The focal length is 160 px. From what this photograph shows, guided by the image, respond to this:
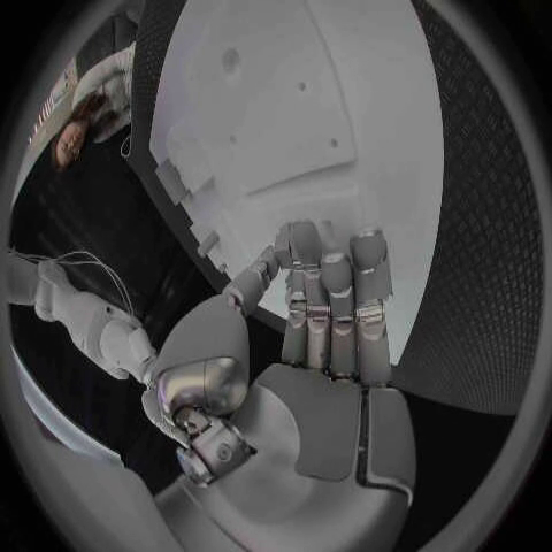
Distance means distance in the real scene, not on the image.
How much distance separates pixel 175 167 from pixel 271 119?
0.181 m

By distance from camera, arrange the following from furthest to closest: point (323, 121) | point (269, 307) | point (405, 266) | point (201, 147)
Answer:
1. point (269, 307)
2. point (201, 147)
3. point (405, 266)
4. point (323, 121)

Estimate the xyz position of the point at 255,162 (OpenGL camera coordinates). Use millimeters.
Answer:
(-18, 72, -111)

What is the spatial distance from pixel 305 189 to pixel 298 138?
0.034m

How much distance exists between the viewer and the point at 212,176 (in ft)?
0.522

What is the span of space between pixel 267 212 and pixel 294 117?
0.076 m

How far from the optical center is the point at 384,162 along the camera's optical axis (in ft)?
0.222

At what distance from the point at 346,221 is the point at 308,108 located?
0.063 m

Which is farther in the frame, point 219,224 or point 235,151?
point 219,224

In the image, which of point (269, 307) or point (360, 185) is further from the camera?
point (269, 307)

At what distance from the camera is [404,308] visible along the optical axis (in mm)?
118

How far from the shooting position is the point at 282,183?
11.9 centimetres

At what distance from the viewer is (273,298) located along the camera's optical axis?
294 mm

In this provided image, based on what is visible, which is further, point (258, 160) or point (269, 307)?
point (269, 307)

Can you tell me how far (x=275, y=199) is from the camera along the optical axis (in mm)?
133

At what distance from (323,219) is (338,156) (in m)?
0.040

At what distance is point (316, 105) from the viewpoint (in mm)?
63

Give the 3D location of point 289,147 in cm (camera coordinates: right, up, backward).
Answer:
(0.7, 6.7, -8.8)

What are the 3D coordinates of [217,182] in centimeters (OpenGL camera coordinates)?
(-7.2, 8.8, -16.3)

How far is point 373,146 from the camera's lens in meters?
0.066

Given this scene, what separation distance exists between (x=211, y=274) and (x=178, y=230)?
170mm

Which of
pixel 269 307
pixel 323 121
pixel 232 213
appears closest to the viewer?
pixel 323 121

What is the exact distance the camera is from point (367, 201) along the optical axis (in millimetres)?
88
